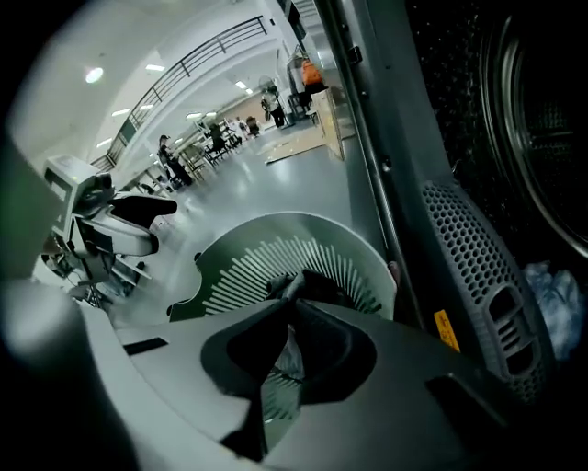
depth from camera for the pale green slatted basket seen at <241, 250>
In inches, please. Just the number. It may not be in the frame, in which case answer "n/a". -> 12.0
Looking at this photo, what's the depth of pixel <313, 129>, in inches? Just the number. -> 74.5
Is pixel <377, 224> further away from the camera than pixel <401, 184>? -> yes
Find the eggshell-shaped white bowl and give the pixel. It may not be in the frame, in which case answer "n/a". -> n/a
